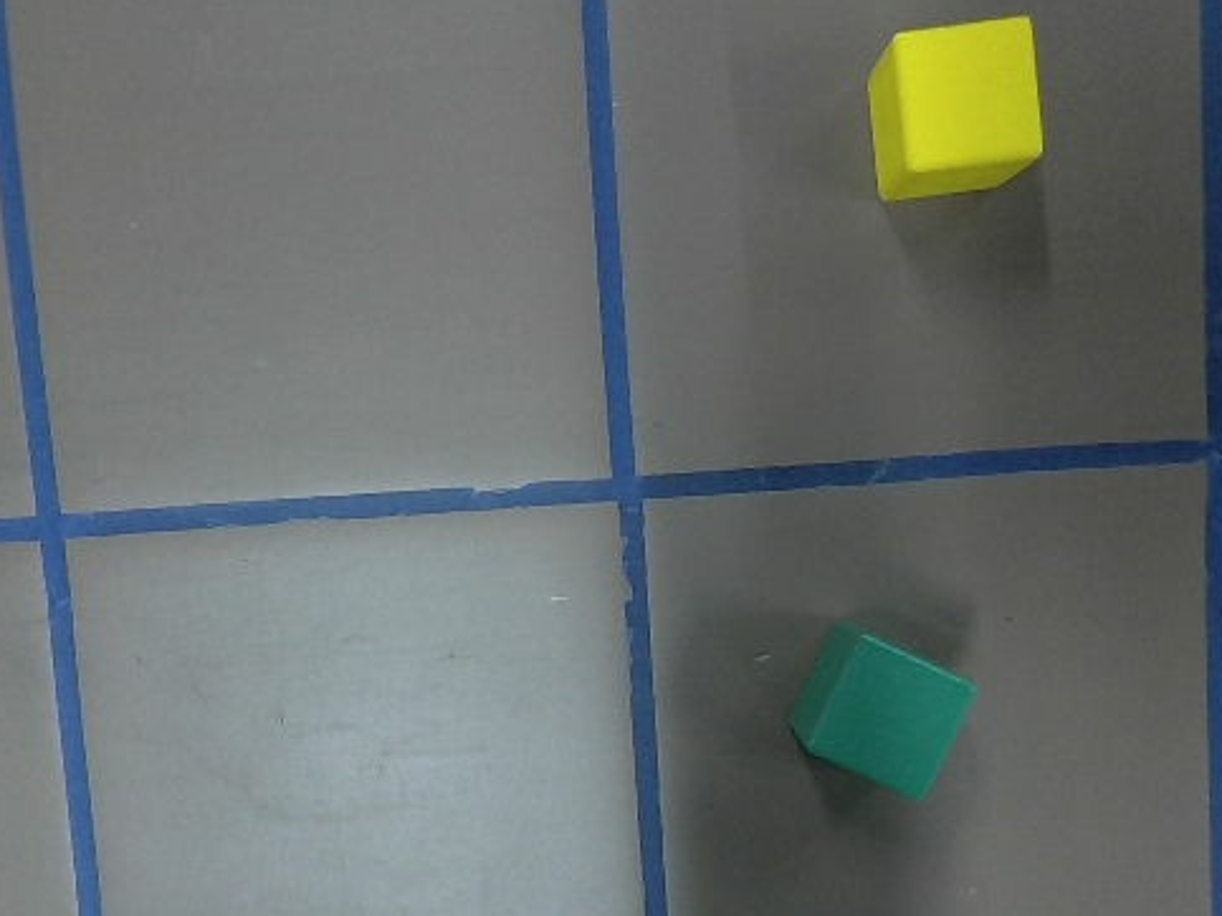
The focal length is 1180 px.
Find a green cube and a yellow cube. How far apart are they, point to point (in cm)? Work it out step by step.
Green cube: pixel (881, 714), depth: about 44.1 cm
Yellow cube: pixel (955, 97), depth: about 41.5 cm
Difference in the image plane: about 22.1 cm
Depth difference = 44.1 - 41.5 = 2.6 cm
Straight-line distance = sqrt(difference in the image plane^2 + depth difference^2) = sqrt(22.1^2 + 2.6^2) = 22.3 cm
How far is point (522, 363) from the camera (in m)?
0.469
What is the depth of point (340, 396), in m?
0.471
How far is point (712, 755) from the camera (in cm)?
49.2
